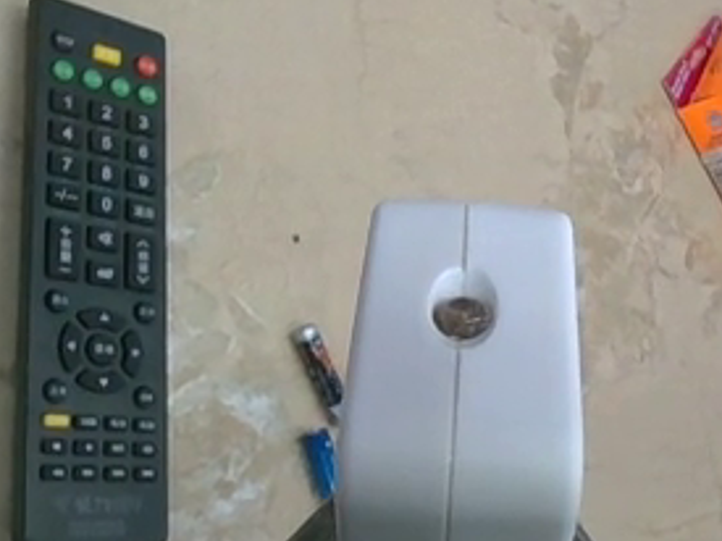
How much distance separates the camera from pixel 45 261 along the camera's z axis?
334 millimetres

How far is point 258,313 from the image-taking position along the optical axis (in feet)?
1.324

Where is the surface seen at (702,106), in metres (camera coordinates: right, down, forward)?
(0.209, -0.101, 0.613)

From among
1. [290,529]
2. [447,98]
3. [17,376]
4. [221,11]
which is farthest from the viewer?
[447,98]

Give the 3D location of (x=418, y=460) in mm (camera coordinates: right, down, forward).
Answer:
(4, 15, 77)

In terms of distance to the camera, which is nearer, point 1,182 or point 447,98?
point 1,182

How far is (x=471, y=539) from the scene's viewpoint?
81 mm

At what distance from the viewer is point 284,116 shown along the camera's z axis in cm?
43.1

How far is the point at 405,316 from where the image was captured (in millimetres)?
86

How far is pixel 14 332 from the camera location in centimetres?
34.4

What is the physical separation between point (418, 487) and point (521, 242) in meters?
0.025

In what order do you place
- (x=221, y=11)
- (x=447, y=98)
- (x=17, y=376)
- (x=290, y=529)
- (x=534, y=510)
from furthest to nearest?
1. (x=447, y=98)
2. (x=221, y=11)
3. (x=290, y=529)
4. (x=17, y=376)
5. (x=534, y=510)

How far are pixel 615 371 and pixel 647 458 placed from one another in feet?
0.172

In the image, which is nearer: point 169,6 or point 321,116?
point 169,6

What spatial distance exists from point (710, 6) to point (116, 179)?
474 mm

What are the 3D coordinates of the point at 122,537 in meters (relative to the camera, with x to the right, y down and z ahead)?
(-0.073, 0.083, 0.326)

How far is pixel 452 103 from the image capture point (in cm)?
49.6

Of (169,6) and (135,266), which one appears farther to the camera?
(169,6)

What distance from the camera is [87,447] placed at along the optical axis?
32.5cm

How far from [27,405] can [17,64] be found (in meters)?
0.118

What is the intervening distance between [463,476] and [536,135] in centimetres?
47.1

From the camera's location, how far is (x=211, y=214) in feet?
1.311
